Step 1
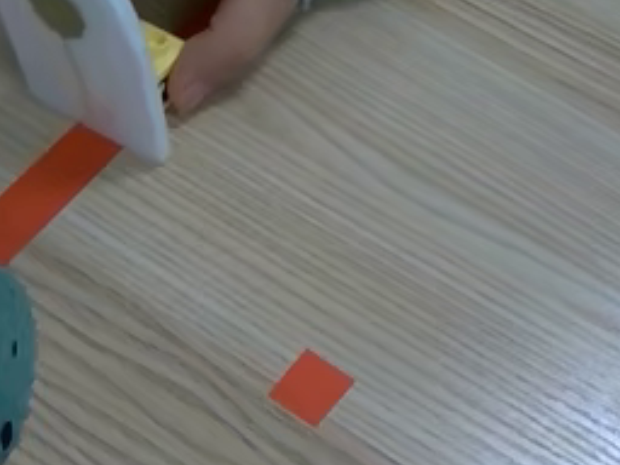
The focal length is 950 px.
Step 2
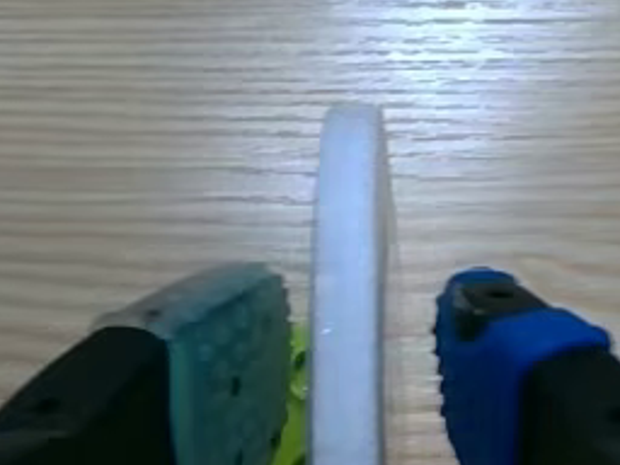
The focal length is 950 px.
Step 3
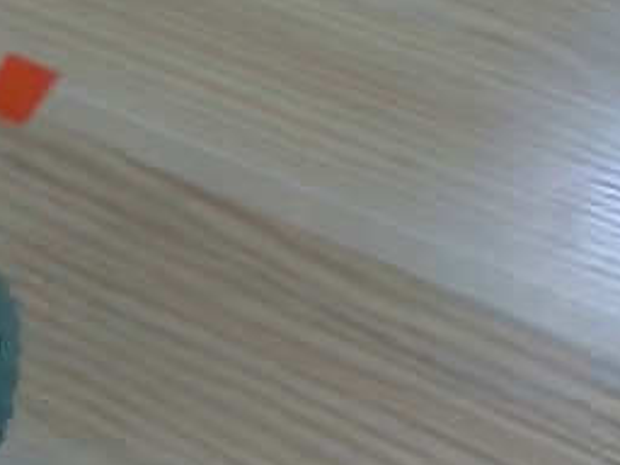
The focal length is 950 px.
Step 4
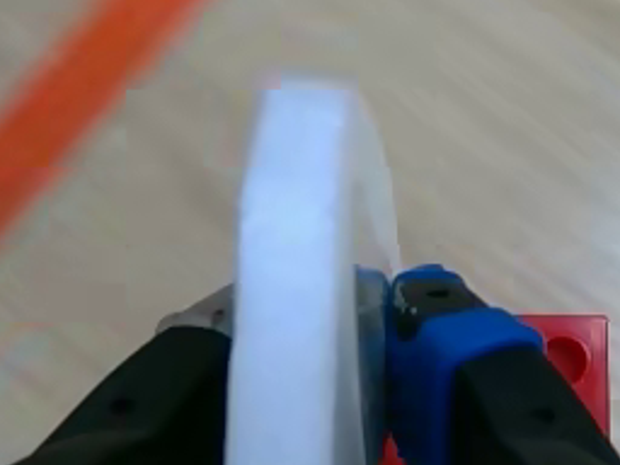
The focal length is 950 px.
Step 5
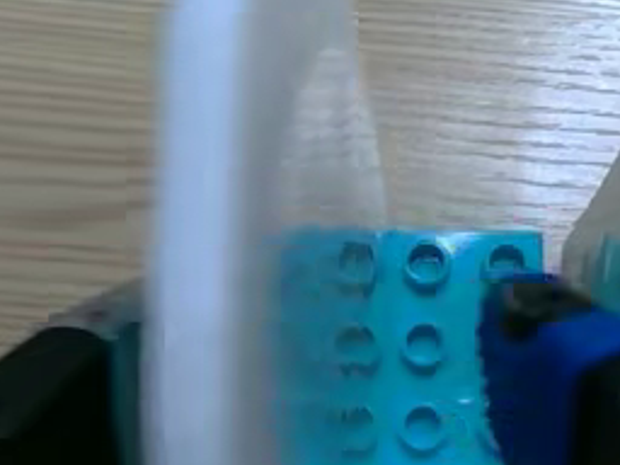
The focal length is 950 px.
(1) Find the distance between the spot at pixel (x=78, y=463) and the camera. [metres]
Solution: 0.088 m
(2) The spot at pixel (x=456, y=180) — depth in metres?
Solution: 0.222 m
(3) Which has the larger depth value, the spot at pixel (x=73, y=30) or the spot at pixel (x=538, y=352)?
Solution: the spot at pixel (x=73, y=30)
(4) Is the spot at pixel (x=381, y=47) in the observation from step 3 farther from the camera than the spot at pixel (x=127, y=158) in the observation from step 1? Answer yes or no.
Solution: no
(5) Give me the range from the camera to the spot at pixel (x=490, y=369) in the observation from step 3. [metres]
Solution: 0.265 m
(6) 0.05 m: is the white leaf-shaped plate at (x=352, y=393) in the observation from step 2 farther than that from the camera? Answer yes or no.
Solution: yes
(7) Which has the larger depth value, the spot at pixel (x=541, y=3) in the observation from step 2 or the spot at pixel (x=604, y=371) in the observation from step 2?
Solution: the spot at pixel (x=541, y=3) in the observation from step 2
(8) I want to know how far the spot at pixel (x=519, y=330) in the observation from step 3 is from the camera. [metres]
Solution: 0.267 m
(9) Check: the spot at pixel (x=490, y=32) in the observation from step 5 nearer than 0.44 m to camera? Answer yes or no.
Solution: yes
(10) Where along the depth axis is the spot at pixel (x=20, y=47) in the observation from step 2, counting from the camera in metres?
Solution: 0.204 m
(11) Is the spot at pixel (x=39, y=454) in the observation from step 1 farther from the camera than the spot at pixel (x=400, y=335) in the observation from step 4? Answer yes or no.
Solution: yes
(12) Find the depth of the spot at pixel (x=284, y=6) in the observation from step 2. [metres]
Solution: 0.203 m
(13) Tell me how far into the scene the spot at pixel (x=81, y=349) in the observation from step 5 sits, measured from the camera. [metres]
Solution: 0.092 m
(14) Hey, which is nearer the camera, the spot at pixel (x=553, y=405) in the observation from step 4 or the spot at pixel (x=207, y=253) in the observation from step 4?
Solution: the spot at pixel (x=553, y=405) in the observation from step 4
